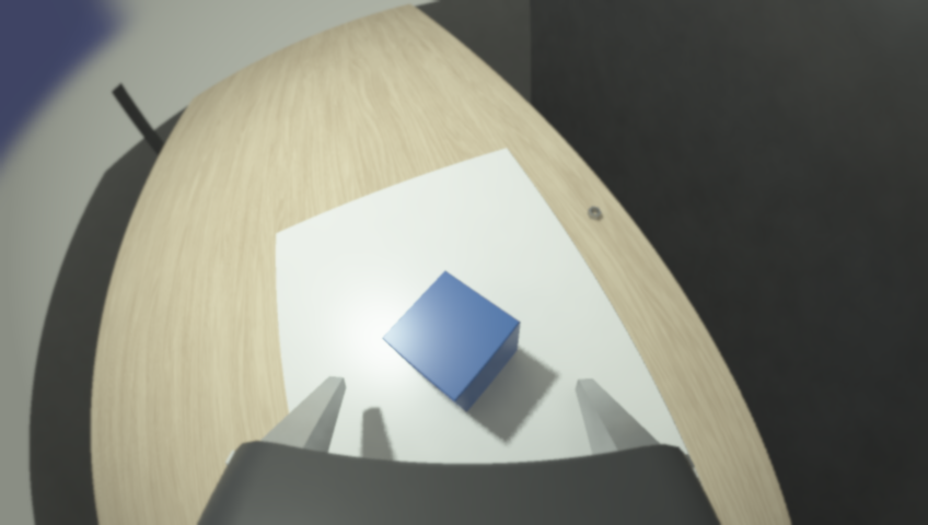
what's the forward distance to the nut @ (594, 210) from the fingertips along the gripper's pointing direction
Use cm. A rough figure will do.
15

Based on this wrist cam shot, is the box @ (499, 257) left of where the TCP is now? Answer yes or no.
No.

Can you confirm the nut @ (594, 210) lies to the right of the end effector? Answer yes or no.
Yes.

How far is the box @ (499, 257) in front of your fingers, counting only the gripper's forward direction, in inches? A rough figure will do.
2

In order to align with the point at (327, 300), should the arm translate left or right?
left

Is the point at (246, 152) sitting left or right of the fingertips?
left

